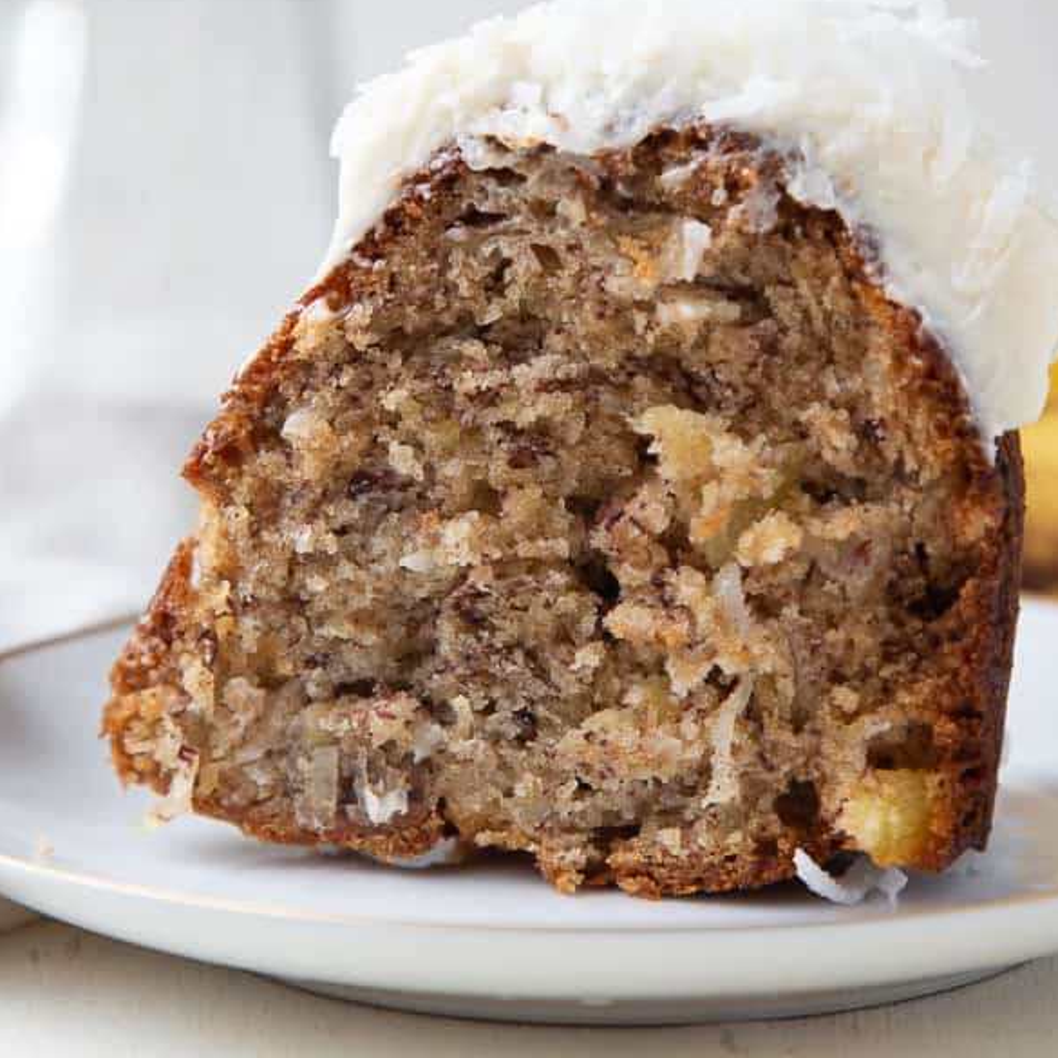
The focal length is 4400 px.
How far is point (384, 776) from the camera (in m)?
0.474
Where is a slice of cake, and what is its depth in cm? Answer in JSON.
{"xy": [633, 451], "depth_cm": 47.0}
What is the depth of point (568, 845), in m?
0.469
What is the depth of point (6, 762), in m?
0.499
